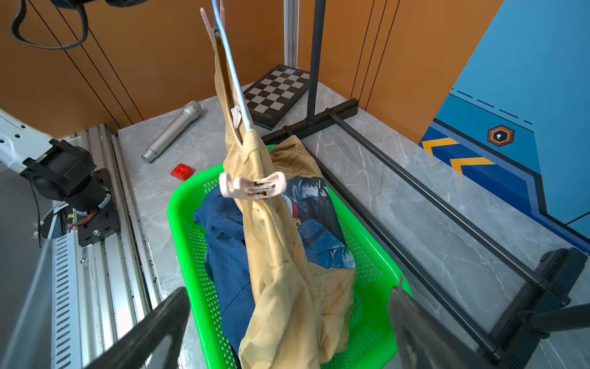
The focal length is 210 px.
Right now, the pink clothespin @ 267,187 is 7 cm from the gripper tips.
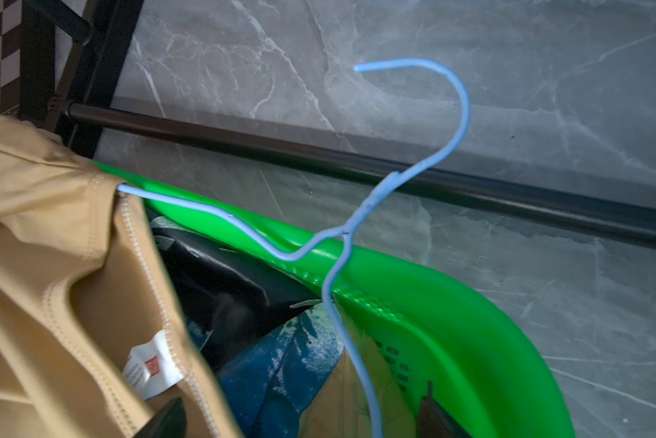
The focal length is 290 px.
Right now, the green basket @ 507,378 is 8 cm from the gripper tips.
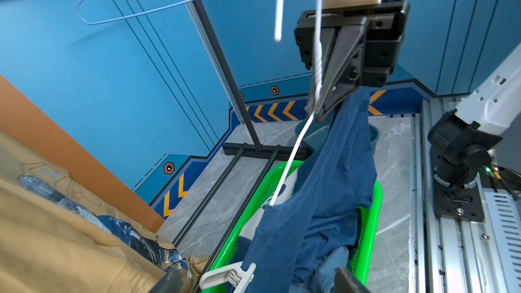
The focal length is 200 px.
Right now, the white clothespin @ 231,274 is 9 cm from the gripper tips.
